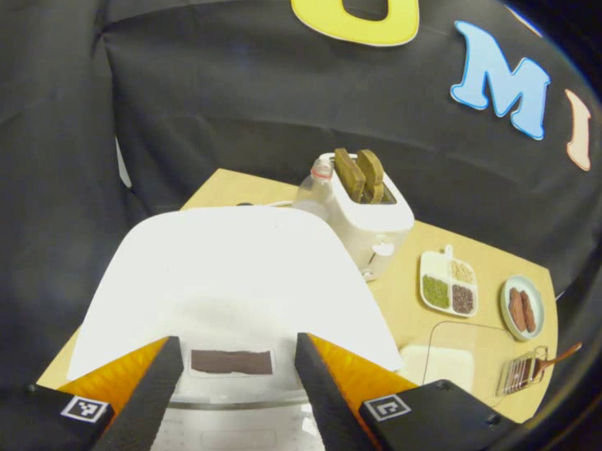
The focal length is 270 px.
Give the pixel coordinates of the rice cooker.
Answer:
(236,292)

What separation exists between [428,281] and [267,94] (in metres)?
0.53

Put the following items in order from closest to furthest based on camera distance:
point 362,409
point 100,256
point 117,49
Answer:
point 362,409, point 117,49, point 100,256

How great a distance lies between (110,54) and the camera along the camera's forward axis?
373mm

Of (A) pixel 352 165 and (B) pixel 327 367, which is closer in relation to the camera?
(B) pixel 327 367

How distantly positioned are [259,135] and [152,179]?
35.3cm

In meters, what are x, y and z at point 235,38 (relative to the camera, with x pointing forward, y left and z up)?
(0.381, 0.098, 0.420)

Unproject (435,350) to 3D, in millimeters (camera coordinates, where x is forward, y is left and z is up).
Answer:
(376, -255, -241)

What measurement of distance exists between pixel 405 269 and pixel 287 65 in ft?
1.68

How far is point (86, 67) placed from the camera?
14.92 inches

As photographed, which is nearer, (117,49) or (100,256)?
(117,49)

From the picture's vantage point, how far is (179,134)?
544 millimetres

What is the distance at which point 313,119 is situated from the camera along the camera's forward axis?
0.50 m

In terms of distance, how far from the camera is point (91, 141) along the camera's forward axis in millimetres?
513

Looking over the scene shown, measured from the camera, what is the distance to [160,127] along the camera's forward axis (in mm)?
530

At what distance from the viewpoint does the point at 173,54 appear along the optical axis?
0.40 metres

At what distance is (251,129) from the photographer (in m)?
0.53

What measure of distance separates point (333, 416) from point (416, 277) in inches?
19.03
